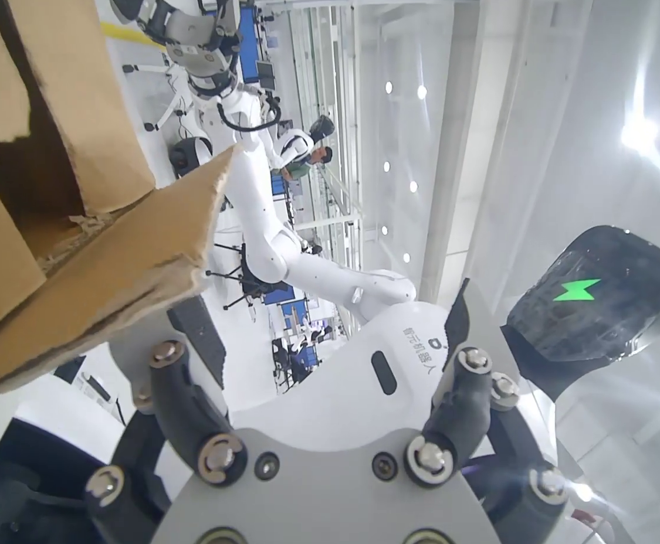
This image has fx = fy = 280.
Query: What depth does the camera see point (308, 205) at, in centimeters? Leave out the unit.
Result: 870.8
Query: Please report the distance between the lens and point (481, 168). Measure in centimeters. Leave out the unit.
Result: 653.3
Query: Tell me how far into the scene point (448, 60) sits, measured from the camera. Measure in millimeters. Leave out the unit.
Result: 6097
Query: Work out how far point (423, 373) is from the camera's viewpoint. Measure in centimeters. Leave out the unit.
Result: 34.9
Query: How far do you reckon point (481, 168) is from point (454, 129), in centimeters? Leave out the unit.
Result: 115.3
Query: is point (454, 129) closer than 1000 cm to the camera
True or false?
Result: true
